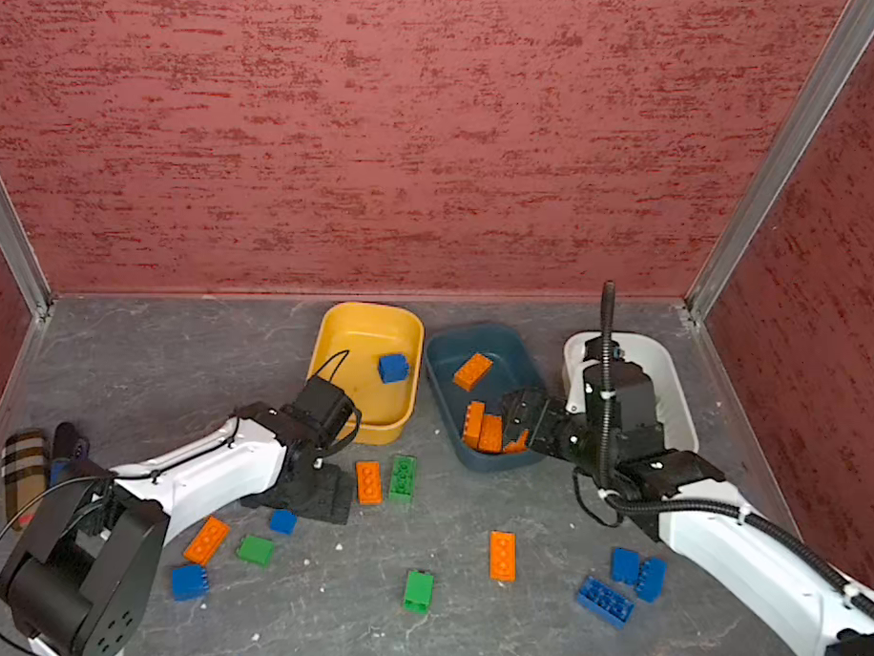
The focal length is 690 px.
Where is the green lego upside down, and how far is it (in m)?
(405, 468), 1.003 m
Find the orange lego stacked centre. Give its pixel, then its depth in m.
(475, 410), 1.048 m
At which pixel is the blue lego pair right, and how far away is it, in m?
(647, 576), 0.897 m
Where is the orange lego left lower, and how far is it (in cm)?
(208, 540), 93.9 cm
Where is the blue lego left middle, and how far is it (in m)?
(189, 581), 0.889 m
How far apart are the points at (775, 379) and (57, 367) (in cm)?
114.6
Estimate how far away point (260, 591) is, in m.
0.90
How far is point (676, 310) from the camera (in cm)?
124.5
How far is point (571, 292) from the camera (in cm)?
126.6
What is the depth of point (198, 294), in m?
1.26
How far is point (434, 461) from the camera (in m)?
1.02
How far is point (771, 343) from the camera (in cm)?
108.6
